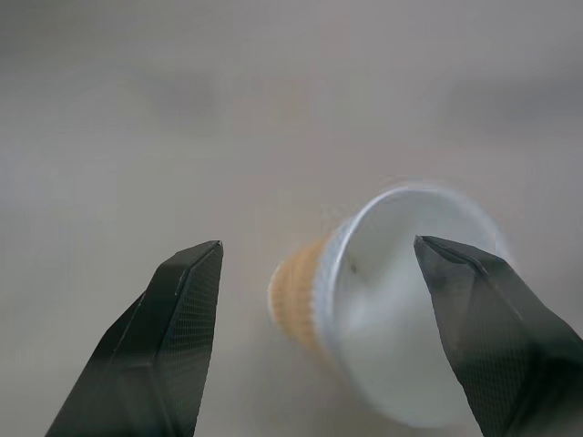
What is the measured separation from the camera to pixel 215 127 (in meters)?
0.20

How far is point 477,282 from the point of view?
73 mm

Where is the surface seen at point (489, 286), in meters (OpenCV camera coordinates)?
(0.039, 0.013, 0.070)

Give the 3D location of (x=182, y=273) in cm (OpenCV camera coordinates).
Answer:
(-2.2, 1.1, 7.4)

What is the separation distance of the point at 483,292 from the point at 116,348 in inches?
2.71

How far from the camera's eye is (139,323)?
0.06m

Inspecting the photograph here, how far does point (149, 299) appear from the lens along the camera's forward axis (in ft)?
0.22

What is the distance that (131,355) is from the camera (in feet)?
0.19

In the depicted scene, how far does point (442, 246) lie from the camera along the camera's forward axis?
90 mm

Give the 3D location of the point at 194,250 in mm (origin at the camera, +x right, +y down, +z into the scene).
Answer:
(-23, 8, 88)

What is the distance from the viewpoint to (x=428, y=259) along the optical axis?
9.4cm

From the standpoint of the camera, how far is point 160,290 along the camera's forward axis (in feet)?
0.23

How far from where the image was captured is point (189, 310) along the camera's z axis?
0.235ft
